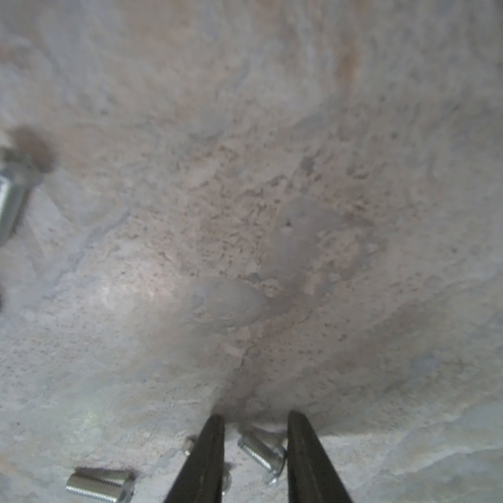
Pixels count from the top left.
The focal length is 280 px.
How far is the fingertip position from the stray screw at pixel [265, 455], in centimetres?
1.2 cm
